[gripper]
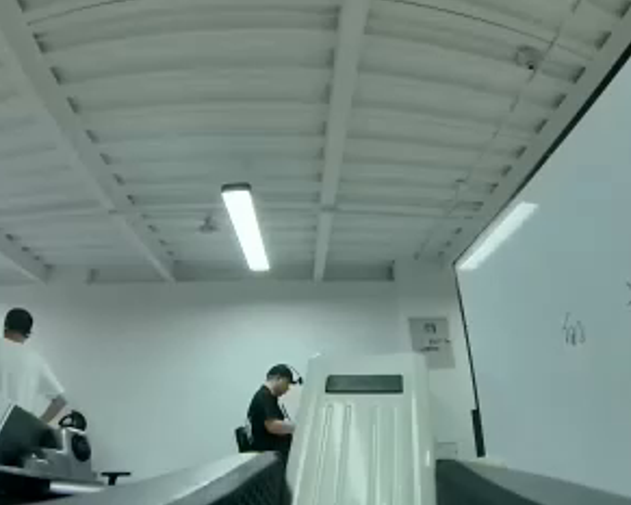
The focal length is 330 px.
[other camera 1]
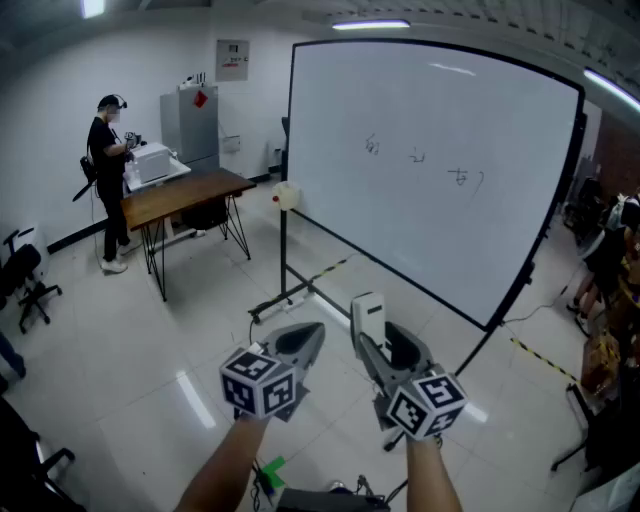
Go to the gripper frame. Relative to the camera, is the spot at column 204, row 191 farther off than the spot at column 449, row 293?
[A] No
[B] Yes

A

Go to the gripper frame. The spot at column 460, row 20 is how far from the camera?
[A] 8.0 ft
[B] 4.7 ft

B

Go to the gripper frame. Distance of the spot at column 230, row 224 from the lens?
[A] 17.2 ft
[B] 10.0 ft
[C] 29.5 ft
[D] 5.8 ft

B

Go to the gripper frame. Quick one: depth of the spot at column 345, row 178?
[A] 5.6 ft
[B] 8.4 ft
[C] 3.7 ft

B

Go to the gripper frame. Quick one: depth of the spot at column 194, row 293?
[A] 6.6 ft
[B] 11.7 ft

B

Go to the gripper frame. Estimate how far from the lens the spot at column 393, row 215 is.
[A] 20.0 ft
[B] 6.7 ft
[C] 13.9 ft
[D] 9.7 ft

D

